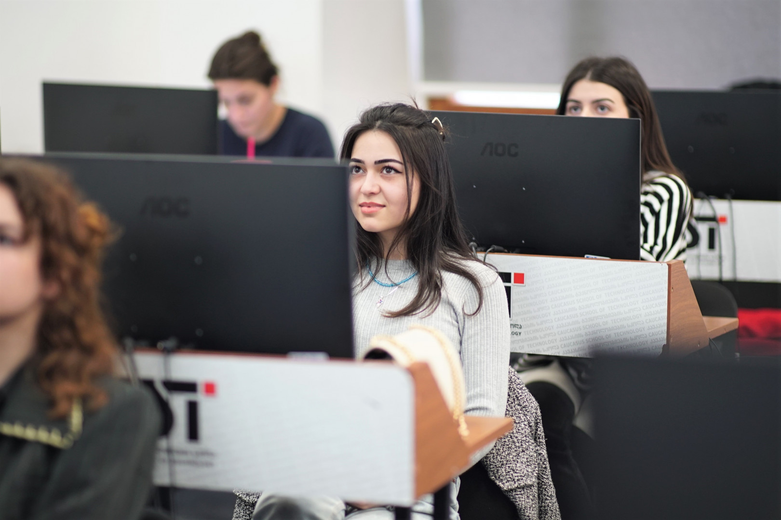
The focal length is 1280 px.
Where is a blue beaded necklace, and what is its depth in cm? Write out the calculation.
Pixel: (385, 284)
Edges: (369, 274), (413, 278)
Size in the image = √((413 − 369)² + (278 − 274)²) = 44 px
True size ≈ 8.8 cm
Depth = focal length × true size / size in the image = 1280 × 8.8 / 44 = 256.0 cm
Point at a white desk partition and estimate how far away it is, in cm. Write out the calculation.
Pixel: (286, 425)
Edges: (141, 376), (412, 442)
Size in the image = √((412 − 141)² + (442 − 376)²) = 279 px
True size ≈ 41.8 cm
Depth = focal length × true size / size in the image = 1280 × 41.8 / 279 = 191.8 cm
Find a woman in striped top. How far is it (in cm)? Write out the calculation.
Pixel: (657, 167)
Edges: (594, 58), (684, 259)
Size in the image = √((684 − 594)² + (259 − 58)²) = 220 px
True size ≈ 55.8 cm
Depth = focal length × true size / size in the image = 1280 × 55.8 / 220 = 324.7 cm
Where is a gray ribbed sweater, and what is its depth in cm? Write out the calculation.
Pixel: (448, 319)
Edges: (361, 270), (505, 366)
Size in the image = √((505 − 361)² + (366 − 270)²) = 173 px
True size ≈ 33.0 cm
Depth = focal length × true size / size in the image = 1280 × 33.0 / 173 = 244.2 cm
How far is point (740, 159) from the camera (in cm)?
334.4
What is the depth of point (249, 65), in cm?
405.4
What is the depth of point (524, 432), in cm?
247.7
